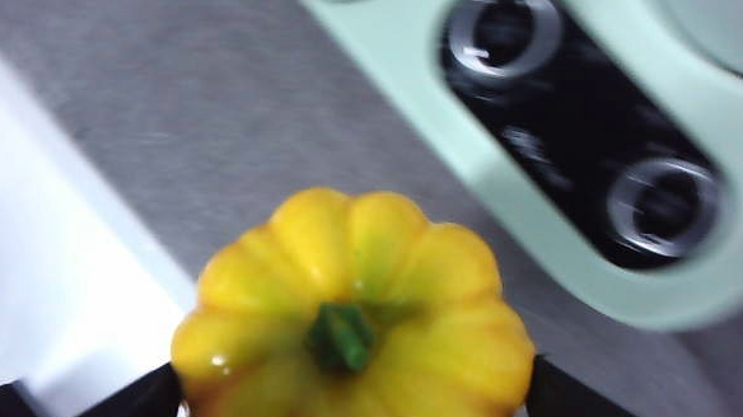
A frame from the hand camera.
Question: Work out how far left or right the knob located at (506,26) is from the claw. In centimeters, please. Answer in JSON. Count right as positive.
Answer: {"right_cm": 5.4}

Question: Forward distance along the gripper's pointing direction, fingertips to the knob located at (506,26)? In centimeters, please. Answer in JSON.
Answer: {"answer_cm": 11.3}

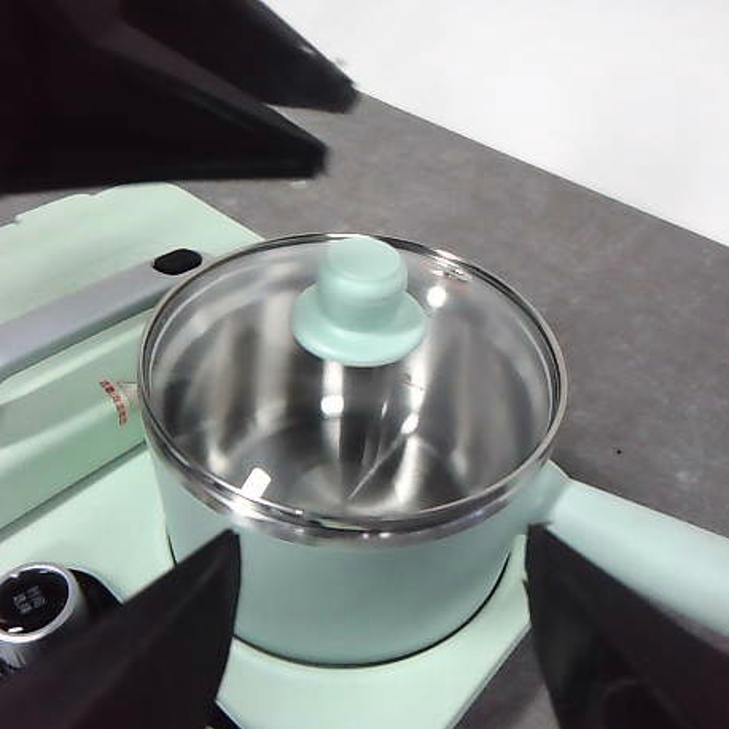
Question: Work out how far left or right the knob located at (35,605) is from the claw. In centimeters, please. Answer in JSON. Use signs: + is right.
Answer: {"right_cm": -12.6}

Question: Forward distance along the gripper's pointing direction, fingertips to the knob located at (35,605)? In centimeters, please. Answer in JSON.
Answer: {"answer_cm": 11.1}

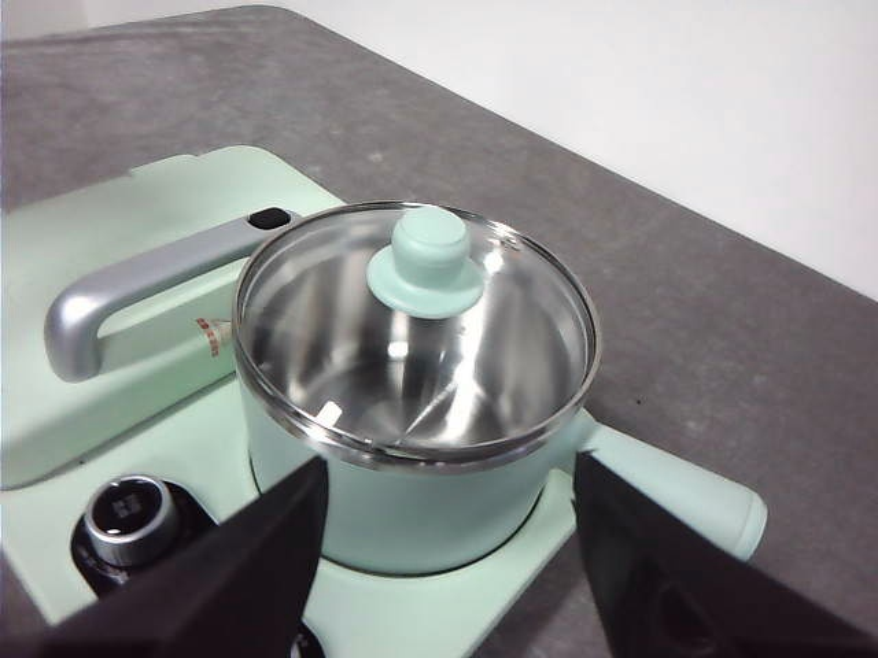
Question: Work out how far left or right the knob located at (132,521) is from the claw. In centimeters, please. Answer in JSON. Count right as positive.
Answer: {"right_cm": -13.1}

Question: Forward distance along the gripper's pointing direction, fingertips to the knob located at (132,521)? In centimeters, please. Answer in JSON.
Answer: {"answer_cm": 10.6}

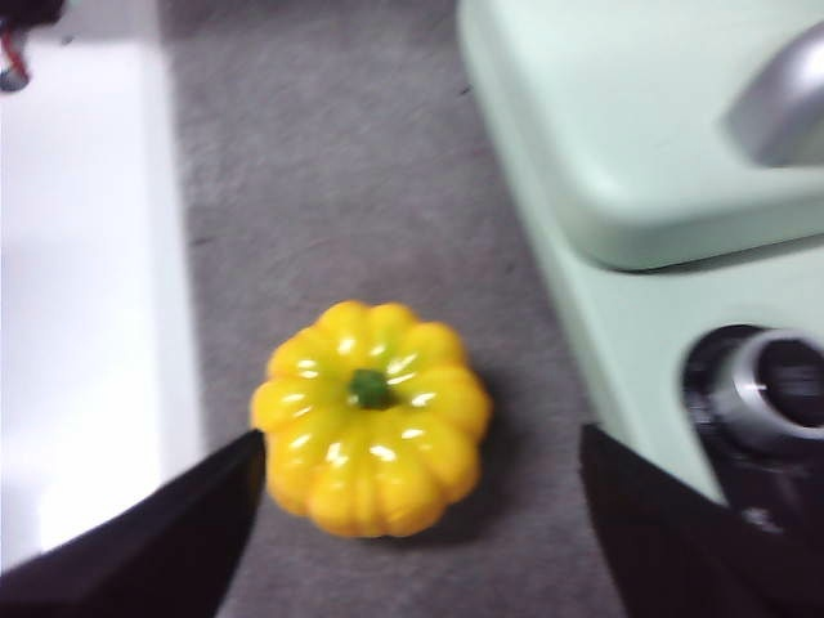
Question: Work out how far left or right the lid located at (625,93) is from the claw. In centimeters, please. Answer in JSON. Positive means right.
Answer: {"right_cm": 6.7}

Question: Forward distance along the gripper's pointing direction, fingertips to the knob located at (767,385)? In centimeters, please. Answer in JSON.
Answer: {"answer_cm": 4.0}

